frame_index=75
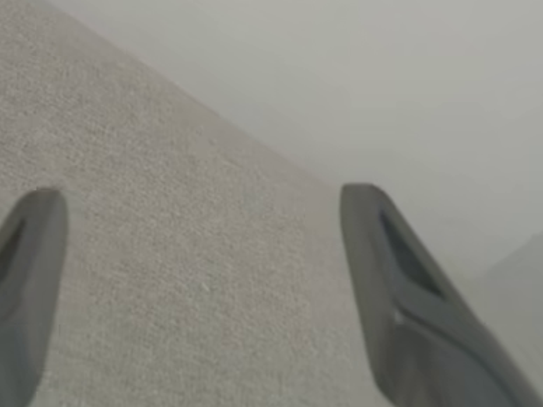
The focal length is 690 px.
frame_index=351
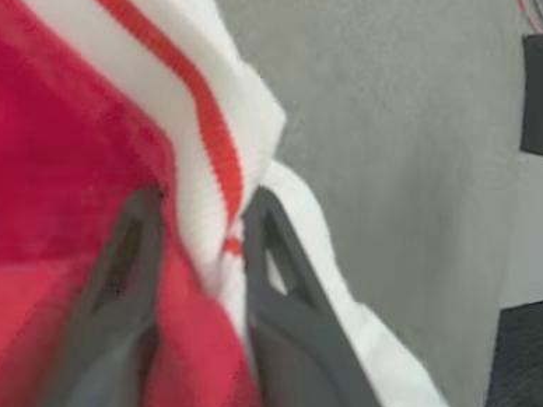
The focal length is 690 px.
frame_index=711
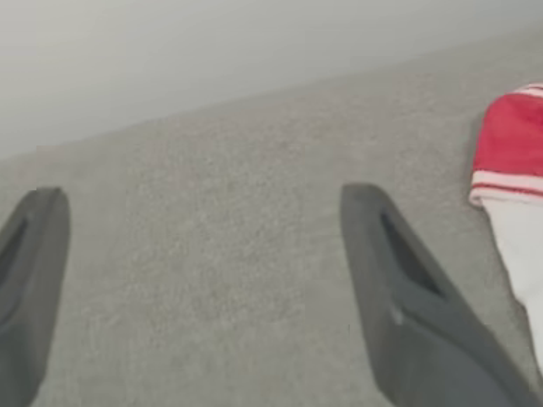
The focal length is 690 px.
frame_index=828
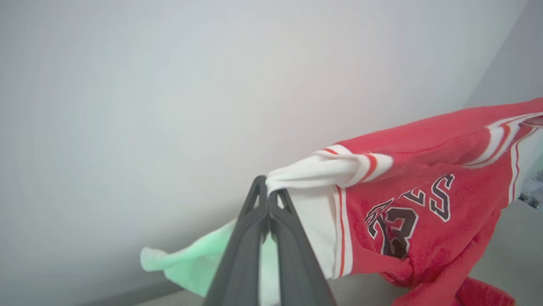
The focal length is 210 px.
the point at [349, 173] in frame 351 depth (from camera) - 24.5 centimetres
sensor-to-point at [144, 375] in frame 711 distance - 27.0 centimetres
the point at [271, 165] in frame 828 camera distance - 32.4 centimetres
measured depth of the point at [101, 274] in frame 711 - 30.9 centimetres
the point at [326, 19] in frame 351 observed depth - 25.0 centimetres
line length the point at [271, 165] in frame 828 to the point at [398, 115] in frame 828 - 23.8 centimetres
